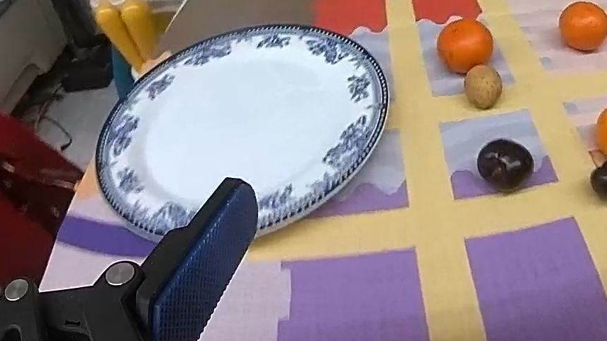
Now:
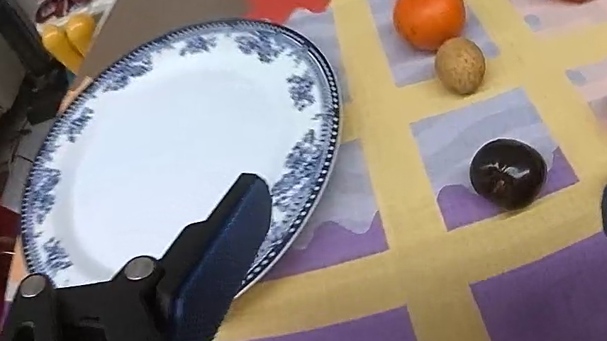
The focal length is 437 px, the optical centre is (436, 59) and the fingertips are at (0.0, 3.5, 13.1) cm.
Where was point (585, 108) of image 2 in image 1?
[573, 131]
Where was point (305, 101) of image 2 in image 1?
[361, 95]
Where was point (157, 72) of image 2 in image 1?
[234, 56]
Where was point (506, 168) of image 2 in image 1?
[503, 158]
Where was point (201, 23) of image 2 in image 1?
[274, 24]
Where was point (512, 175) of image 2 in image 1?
[506, 163]
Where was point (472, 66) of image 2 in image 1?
[491, 87]
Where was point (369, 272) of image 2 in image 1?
[390, 221]
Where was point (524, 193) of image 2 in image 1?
[514, 179]
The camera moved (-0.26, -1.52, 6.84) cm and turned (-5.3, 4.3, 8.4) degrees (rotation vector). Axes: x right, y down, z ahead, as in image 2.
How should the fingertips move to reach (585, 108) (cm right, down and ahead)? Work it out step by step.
Same point in image 1: (573, 131)
Lens distortion: small
Without the rotation = (573, 131) rotated by (5.3, -4.3, -8.4) degrees = (543, 71)
Disparity in x = 543 − 585 = -42 px
Pixels from centre = 543 − 436 = 107 px
Depth = (focal length × move right − pixels from centre × move ahead) ÷ disparity = (437 × (-0.26) − 107 × 6.84) ÷ (-42) = (-113.62 − 731.88) ÷ (-42) = -845.5 ÷ (-42) = 20.1 cm
Right of the camera ≈ 7.2 cm
Down from the camera ≈ 2.4 cm
Offset = (right, down, depth) − fingertips = (7.2, 2.4, 20.1) − (0.0, 3.5, 13.1) = (7.2, -1.1, 7.0) cm
Between the fingers? no
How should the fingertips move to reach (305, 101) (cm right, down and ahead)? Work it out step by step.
Same point in image 1: (361, 95)
Lens distortion: small
Without the rotation = (361, 95) rotated by (5.3, -4.3, -8.4) degrees = (330, 68)
Disparity in y = 68 − 101 = -33 px
Pixels from centre = 68 − 59 = 9 px
Depth = (focal length × move down − pixels from centre × move ahead) ÷ disparity = (437 × (-1.52) − 9 × 6.84) ÷ (-33) = (-664.24 − 61.56) ÷ (-33) = -725.8 ÷ (-33) = 22.0 cm
Right of the camera ≈ -6.8 cm
Down from the camera ≈ 2.2 cm
Offset = (right, down, depth) − fingertips = (-6.8, 2.2, 22.0) − (0.0, 3.5, 13.1) = (-6.8, -1.3, 8.9) cm
Between the fingers? no
